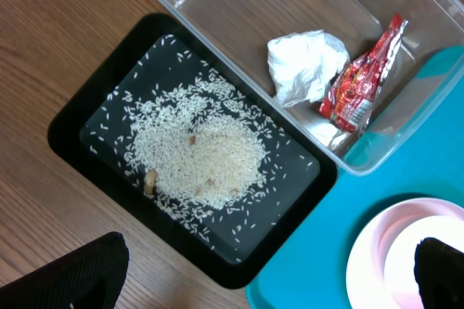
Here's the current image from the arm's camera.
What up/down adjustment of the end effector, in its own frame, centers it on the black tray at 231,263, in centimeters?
Shift 22.0 cm down.
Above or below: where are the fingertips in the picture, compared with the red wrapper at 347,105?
In the picture, the fingertips are below the red wrapper at 347,105.
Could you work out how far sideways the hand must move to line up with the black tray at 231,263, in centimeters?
Around 5.1 cm left.
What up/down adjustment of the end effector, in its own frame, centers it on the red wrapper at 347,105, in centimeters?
You'd move 3.5 cm down.
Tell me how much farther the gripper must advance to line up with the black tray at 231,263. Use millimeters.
Approximately 193 mm.
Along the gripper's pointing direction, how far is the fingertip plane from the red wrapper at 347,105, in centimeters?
24.2 cm ahead.
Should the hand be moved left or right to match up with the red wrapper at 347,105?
My answer: right.
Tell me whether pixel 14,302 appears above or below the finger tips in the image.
Pixel 14,302 appears below the finger tips in the image.
